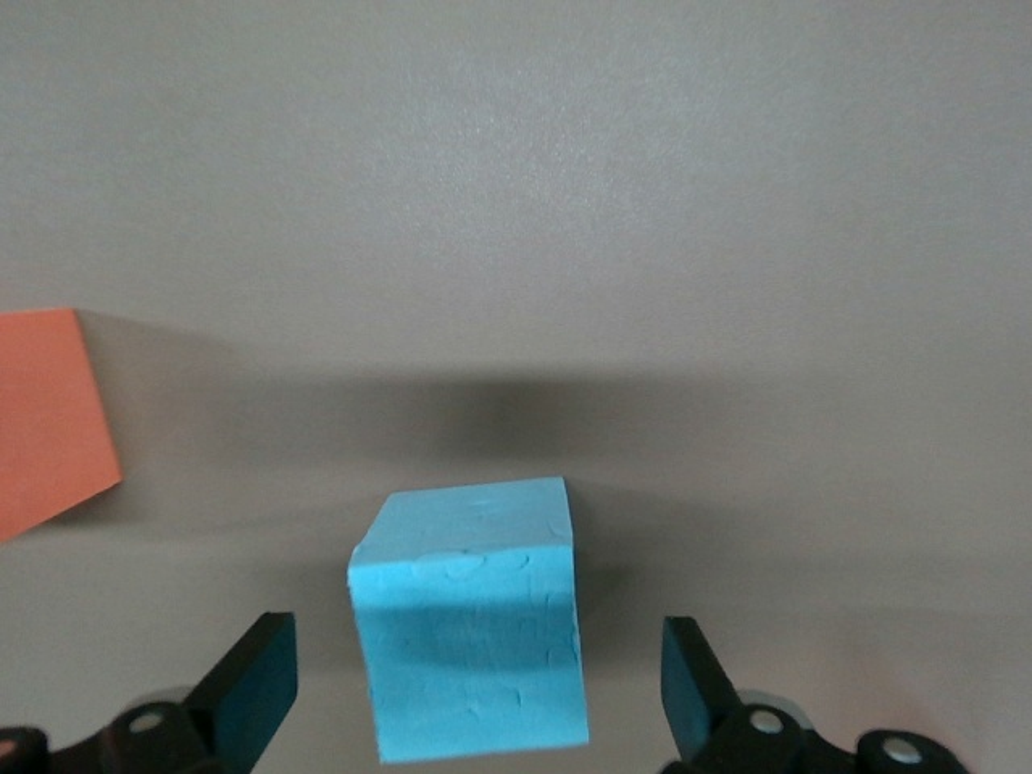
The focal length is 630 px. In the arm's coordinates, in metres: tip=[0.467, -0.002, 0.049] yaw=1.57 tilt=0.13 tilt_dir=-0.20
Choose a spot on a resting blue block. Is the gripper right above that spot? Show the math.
Resting blue block: pixel (460, 573)
Spot straight below the gripper: (481, 630)
Offset right in the image ~ -0.004 m
Offset up in the image ~ 0.020 m
Image right, in the arm's axes = (cos(yaw), sin(yaw)) = (cos(1.57), sin(1.57)) = (0.001, 1.000)
Image up, in the arm's axes = (-sin(yaw), cos(yaw)) = (-1.000, 0.001)
Move = offset right * image right + offset up * image up = -0.004 * (0.001, 1.000) + 0.020 * (-1.000, 0.001) = (-0.020, -0.004) m
Goal = tip + move = (0.467, -0.002) + (-0.020, -0.004) = (0.447, -0.006) m
Length of the move = sqrt((-0.020)**2 + (-0.004)**2) = 0.02040 m
Lined up (within 0.02 m)? 0.02040 >= 0.02, so no
